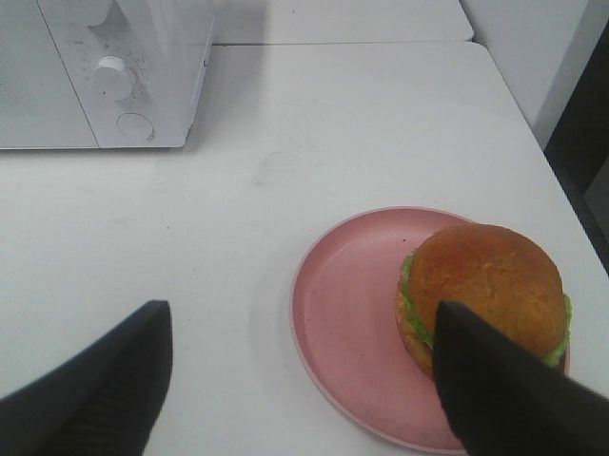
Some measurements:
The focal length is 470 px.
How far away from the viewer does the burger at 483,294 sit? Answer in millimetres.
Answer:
293
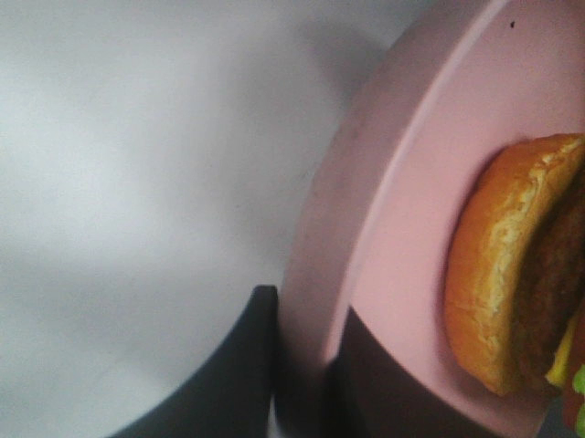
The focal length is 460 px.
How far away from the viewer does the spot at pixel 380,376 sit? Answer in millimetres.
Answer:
77
